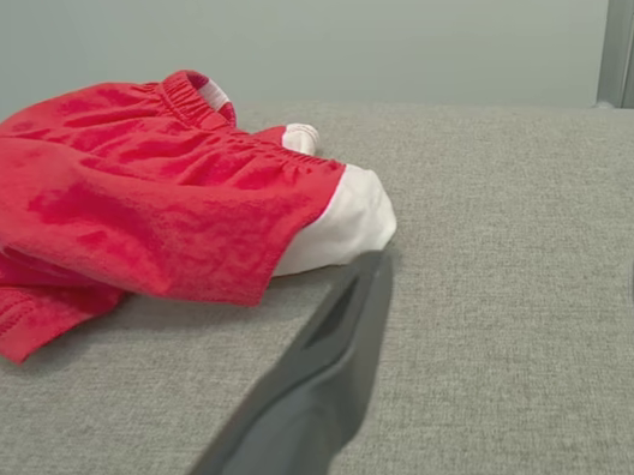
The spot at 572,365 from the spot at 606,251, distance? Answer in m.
roughly 0.071m
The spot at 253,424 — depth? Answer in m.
roughly 0.076m
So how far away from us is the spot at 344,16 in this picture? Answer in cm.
roughly 69.7cm
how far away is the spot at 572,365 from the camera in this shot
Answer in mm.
roughly 201mm
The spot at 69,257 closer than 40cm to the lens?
yep
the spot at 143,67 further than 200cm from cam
nope
